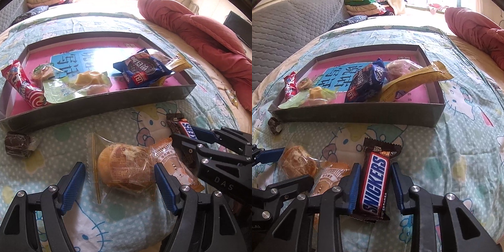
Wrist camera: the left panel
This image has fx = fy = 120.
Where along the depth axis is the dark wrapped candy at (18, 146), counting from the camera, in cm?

About 8.1 centimetres.

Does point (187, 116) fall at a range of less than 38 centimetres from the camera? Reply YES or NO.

YES.

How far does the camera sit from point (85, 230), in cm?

About 7.4 centimetres.

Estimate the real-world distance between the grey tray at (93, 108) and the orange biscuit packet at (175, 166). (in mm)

About 111 millimetres.

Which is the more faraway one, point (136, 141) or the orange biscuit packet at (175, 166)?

Point (136, 141).

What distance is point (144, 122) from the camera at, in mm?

About 154 millimetres.

